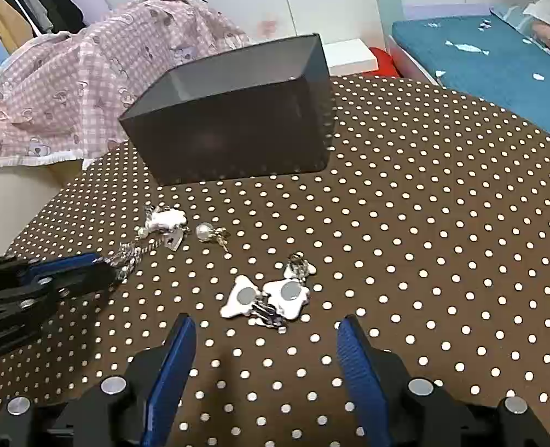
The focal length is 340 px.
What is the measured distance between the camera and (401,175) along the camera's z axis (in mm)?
199

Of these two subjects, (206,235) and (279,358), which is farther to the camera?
(206,235)

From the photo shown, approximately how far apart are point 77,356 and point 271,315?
0.13m

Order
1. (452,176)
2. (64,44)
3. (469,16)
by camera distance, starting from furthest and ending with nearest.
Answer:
(469,16)
(64,44)
(452,176)

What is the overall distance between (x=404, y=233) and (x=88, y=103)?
2.559 feet

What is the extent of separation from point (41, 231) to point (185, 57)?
2.960 feet

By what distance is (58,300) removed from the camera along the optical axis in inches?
6.12

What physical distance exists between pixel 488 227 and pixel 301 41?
19.1 centimetres

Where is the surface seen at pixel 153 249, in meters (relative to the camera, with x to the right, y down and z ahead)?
(-0.082, 0.017, 0.218)

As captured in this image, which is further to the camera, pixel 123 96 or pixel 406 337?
pixel 123 96

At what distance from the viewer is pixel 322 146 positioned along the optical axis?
214 mm

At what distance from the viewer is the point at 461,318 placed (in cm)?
12.8

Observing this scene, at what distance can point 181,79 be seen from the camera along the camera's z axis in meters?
0.25

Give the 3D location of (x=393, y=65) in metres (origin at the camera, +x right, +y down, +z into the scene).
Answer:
(0.464, -0.620, 1.168)

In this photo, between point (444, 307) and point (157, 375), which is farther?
point (444, 307)

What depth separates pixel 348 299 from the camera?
0.15m

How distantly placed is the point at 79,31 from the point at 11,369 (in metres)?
1.41

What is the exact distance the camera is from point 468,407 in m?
0.07

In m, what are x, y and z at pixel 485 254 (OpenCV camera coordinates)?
(0.105, 0.014, 0.145)

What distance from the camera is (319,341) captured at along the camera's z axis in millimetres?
142

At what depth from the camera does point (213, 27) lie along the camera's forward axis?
3.417 feet

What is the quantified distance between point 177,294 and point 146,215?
89mm

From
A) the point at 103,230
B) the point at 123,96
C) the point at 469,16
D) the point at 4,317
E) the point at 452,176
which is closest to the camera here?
the point at 4,317
